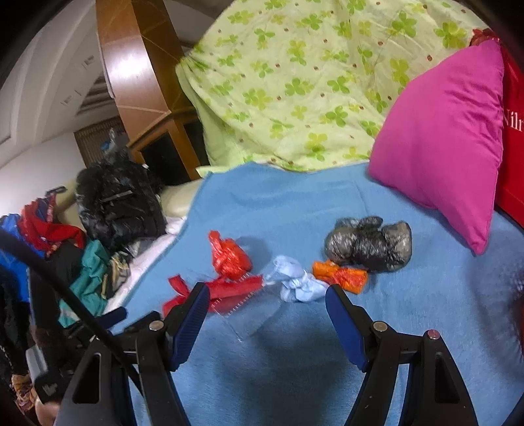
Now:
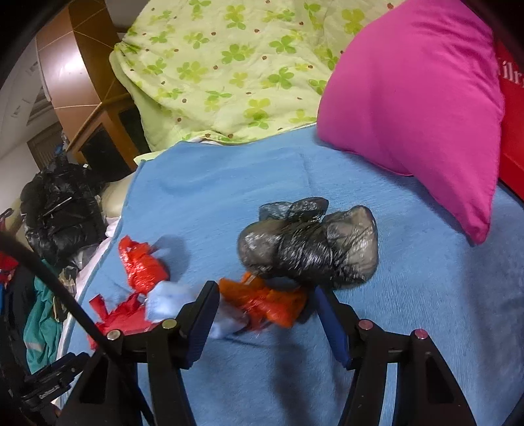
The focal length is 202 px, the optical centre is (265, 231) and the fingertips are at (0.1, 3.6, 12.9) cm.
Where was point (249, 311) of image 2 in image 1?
[333, 281]
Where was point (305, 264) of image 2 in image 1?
[371, 252]
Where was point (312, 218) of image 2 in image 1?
[374, 227]
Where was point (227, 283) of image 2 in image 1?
[319, 264]
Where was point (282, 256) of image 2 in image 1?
[357, 247]
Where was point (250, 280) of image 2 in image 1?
[332, 264]
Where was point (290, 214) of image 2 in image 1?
[360, 225]
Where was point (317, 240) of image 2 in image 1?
[378, 239]
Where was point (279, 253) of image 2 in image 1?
[355, 246]
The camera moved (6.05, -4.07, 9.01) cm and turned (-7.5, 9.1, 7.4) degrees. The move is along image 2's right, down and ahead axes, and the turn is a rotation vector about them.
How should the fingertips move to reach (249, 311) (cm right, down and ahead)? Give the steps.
Match in image 1: (333, 281)
Lens distortion: small
Corrected for the turn = (333, 281) rotated by (7.5, -9.1, -7.4) degrees = (302, 246)
Disparity in y = 246 − 311 = -65 px
Pixels from centre = 246 − 231 = 15 px
Depth = (focal length × move down − pixels from centre × move ahead) / disparity = (202 × (-4.07) − 15 × 9.01) / (-65) = (-822.14 − 135.15) / (-65) = -957.29 / (-65) = 14.7 cm
Right of the camera ≈ -1.2 cm
Down from the camera ≈ 6.1 cm
From the fingertips = (right, down, depth) − fingertips = (-1.2, 6.1, 14.7) − (0.1, 3.6, 12.9) = (-1.3, 2.5, 1.8) cm
Would closing now pinch that exact spot? no
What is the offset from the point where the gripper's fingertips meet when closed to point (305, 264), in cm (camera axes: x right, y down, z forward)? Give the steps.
Match in image 1: (371, 252)
Lens distortion: noticeable, but triangulation still works here
Corrected for the turn = (371, 252) rotated by (7.5, -9.1, -7.4) degrees = (333, 214)
Disparity in y = 214 − 264 = -50 px
Pixels from centre = 214 − 231 = -17 px
Depth = (focal length × move down − pixels from centre × move ahead) / disparity = (202 × (-4.07) − (-17) × 9.01) / (-50) = (-822.14 − (-153.17)) / (-50) = -668.97 / (-50) = 13.4 cm
Right of the camera = (x − centre x) × depth / focal length = (305 − 265) × 13.4 / 202 = 2.7 cm
Down from the camera = (y − centre y) × depth / focal length = (264 − 231) × 13.4 / 202 = 2.2 cm
From the fingertips = (right, down, depth) − fingertips = (2.7, 2.2, 13.4) − (0.1, 3.6, 12.9) = (2.6, -1.4, 0.5) cm
Would closing now pinch that exact spot? maybe
